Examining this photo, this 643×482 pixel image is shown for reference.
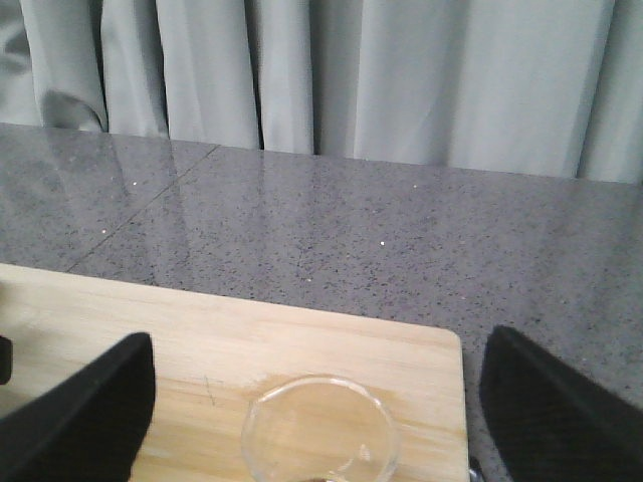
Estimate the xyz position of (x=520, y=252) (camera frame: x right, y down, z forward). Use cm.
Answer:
(16.0, 1.8, 40.5)

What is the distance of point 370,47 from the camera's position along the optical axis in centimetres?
51.5

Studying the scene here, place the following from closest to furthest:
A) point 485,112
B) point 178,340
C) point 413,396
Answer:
point 413,396, point 178,340, point 485,112

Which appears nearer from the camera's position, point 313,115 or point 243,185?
point 243,185

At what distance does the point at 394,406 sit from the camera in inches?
9.43

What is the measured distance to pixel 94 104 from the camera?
62.2 centimetres

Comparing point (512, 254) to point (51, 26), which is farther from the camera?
point (51, 26)

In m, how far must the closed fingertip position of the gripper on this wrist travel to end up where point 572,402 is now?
0.053

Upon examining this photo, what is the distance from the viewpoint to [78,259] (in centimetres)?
37.6

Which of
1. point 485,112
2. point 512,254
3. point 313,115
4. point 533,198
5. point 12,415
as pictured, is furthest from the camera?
point 313,115

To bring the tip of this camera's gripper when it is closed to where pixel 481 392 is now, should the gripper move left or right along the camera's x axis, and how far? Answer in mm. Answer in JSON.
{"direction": "right", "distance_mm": 37}

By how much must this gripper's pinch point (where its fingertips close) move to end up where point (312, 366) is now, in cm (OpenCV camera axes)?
(-0.7, 4.0, 14.5)

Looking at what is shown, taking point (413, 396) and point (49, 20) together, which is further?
point (49, 20)

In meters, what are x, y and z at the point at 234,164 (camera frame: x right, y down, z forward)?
(-0.103, -0.075, 0.557)

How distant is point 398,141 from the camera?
0.566m

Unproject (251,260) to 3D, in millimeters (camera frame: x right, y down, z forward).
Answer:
(-57, 23, 383)

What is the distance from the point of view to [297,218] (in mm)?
447

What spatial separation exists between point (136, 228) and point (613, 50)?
485mm

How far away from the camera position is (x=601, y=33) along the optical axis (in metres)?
0.472

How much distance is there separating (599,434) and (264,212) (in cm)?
39.6

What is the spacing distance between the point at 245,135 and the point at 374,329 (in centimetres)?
38.1

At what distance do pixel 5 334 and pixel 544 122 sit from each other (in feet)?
1.666

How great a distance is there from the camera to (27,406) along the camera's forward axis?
8.2cm

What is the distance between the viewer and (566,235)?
0.432 metres

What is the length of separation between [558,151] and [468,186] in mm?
107

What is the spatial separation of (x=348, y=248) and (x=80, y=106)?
426 mm

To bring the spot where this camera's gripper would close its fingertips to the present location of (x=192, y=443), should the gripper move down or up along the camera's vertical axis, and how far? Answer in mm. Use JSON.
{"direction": "down", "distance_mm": 62}
